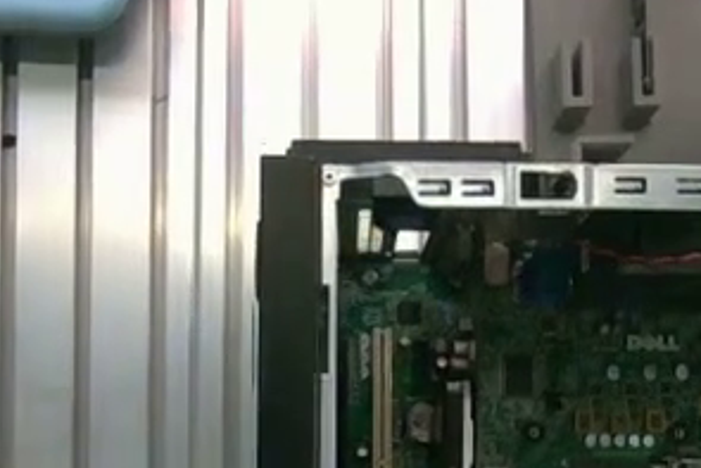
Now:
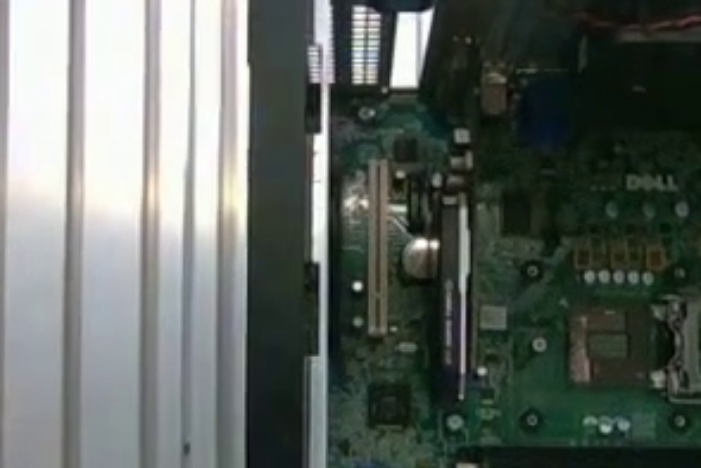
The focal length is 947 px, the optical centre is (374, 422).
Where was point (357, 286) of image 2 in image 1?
[362, 451]
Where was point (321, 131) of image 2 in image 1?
[329, 371]
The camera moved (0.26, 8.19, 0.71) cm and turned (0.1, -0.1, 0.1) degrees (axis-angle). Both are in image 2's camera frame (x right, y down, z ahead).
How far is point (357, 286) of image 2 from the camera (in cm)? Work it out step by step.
Same point in image 1: (362, 451)
Lens distortion: small
Without the rotation = (362, 451) rotated by (-0.1, 0.1, -0.1) degrees = (364, 453)
Parallax in y = 453 - 286 = 167 px
Pixels from centre = 453 - 422 = 31 px
Depth = (focal length * move down - pixels from centre * move ahead) / parallax = (947 * 8.19 - 31 * 0.71) / 167 = (7755.93 - 22.01) / 167 = 7733.92 / 167 = 46.3 cm
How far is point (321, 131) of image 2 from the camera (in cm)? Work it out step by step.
Same point in image 1: (329, 371)
Lens distortion: small
Without the rotation = (329, 371) rotated by (-0.1, 0.1, -0.1) degrees = (331, 373)
Parallax in y = 373 - 131 = 242 px
Pixels from centre = 373 - 422 = -49 px
Depth = (focal length * move down - pixels from centre * move ahead) / parallax = (947 * 8.19 - (-49) * 0.71) / 242 = (7755.93 - (-34.79)) / 242 = 7790.72 / 242 = 32.2 cm
